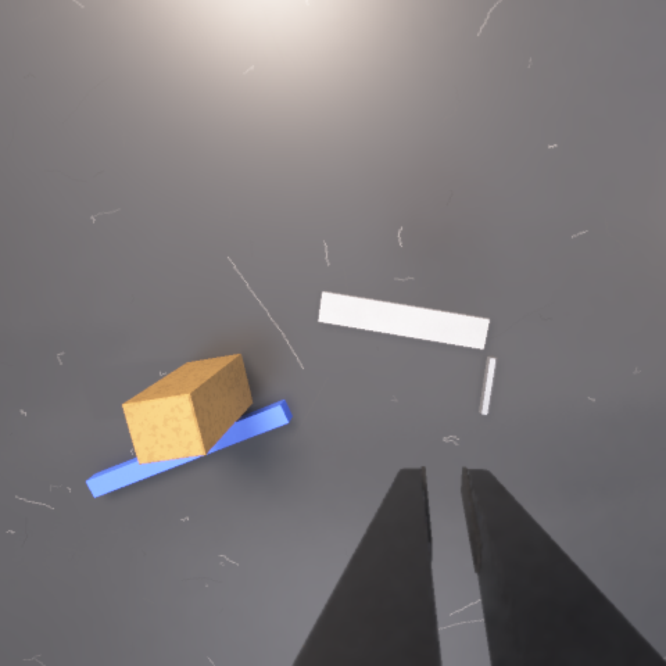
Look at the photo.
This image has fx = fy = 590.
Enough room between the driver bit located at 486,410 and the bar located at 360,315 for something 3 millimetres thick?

Yes.

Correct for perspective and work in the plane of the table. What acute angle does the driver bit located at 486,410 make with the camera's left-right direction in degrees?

85

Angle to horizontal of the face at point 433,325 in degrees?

0

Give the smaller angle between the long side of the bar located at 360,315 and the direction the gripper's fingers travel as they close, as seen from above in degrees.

9

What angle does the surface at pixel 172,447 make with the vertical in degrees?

90

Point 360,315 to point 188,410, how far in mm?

98

